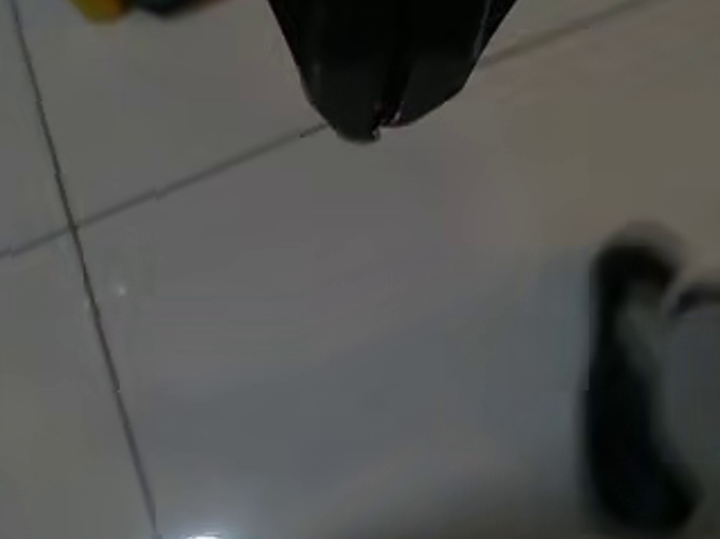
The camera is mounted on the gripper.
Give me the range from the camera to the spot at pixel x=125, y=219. 72.2 centimeters
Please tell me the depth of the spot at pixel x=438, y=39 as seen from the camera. 8.4 centimeters
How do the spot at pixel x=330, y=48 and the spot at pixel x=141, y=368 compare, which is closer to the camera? the spot at pixel x=330, y=48
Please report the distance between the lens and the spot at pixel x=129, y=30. 75.3 centimeters
